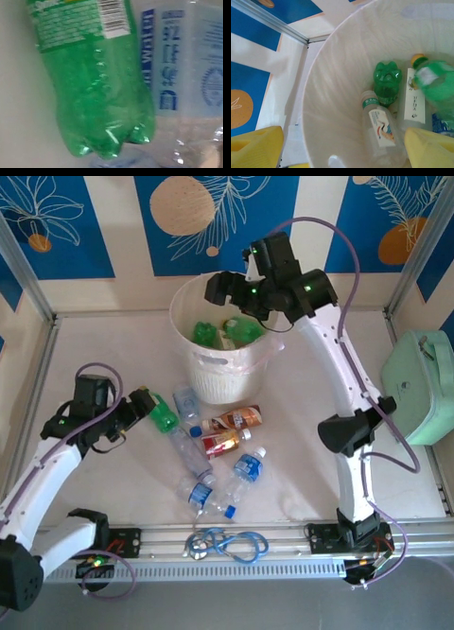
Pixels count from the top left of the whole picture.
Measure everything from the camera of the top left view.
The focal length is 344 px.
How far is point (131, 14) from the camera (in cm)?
19.8
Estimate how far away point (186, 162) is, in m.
0.24
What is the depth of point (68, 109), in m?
0.20
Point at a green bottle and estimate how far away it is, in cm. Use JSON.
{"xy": [85, 52], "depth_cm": 18.4}
